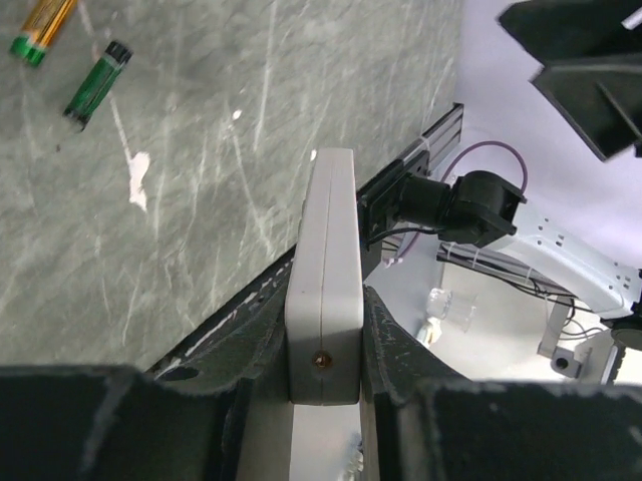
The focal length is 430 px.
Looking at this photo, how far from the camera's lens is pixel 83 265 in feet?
0.751

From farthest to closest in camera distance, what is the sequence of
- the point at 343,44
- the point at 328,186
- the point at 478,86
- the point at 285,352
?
the point at 478,86
the point at 343,44
the point at 328,186
the point at 285,352

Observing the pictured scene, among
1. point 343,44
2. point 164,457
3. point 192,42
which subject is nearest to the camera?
point 164,457

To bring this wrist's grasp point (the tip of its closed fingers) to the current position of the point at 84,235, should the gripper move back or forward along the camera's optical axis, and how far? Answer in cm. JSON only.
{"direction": "forward", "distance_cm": 7.5}

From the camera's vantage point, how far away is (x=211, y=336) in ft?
1.084

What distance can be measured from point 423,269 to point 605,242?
0.328 m

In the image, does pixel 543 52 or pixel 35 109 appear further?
pixel 543 52

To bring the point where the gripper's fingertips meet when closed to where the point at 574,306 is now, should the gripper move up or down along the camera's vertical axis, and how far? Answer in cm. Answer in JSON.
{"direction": "down", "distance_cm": 11.3}

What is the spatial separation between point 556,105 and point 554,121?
0.541 metres

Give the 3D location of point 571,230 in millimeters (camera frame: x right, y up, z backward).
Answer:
(461, 18, -764)

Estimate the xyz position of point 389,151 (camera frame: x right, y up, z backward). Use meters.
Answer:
(0.086, 0.110, -0.535)

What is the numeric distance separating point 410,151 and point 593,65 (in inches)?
15.31

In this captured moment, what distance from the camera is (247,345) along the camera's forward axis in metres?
0.092

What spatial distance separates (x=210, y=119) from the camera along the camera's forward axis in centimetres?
27.4

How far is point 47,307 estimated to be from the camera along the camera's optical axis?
0.718ft

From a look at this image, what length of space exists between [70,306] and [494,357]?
1.084 metres

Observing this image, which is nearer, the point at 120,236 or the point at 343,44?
the point at 120,236

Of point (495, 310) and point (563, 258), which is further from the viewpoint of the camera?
point (495, 310)

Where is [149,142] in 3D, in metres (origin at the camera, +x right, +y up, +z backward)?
(-0.093, 0.053, -0.242)

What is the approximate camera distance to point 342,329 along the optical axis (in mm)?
99

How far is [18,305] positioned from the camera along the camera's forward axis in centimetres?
20.6

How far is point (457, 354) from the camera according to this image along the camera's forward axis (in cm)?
111.1

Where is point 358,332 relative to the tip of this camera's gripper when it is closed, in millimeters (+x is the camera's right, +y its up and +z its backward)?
(5, -3, 50)

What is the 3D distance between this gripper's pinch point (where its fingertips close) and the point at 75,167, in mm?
145

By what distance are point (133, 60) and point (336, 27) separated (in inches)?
7.82

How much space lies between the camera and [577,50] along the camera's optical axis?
0.276 meters

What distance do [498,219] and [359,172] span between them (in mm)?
172
